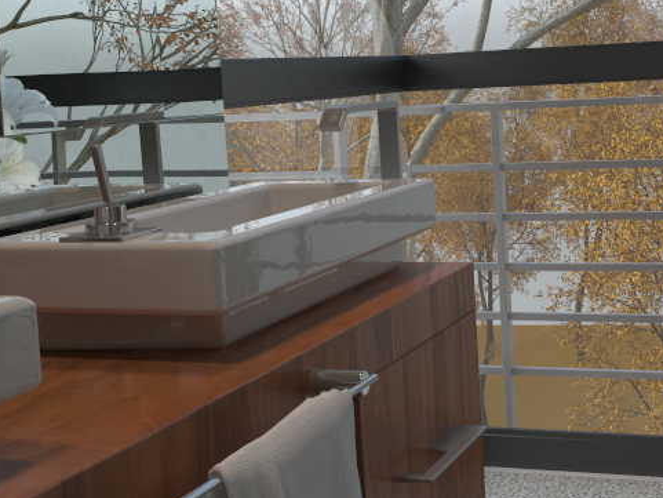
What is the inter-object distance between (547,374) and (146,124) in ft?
18.4

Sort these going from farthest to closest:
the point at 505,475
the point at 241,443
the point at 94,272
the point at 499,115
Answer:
1. the point at 499,115
2. the point at 505,475
3. the point at 94,272
4. the point at 241,443

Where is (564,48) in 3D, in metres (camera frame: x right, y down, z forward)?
(0.57, -0.49, 2.96)

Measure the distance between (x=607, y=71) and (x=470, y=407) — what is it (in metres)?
1.17

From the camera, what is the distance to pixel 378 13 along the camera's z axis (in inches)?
582

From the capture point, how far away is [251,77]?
2.40 meters

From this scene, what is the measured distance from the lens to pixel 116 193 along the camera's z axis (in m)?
1.96

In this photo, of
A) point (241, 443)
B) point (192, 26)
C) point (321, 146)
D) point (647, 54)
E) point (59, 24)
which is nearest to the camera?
point (241, 443)

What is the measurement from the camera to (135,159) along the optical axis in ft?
6.59

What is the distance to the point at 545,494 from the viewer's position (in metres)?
2.98

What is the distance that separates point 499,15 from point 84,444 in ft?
14.7

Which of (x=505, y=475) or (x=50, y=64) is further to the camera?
(x=505, y=475)

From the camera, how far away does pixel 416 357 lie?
6.11 feet

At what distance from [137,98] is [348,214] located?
17.0 inches

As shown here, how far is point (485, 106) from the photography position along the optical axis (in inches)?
305

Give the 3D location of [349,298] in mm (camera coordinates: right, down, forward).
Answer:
(28, 74, 1848)

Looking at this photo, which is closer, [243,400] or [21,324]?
[21,324]

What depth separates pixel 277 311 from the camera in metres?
1.69

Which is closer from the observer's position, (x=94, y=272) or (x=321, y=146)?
(x=94, y=272)

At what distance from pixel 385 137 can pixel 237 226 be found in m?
0.77

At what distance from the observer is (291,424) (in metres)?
1.32

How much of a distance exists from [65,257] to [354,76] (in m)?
1.43

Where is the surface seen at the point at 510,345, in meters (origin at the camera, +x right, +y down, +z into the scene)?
(1.11, 0.60, 7.55)
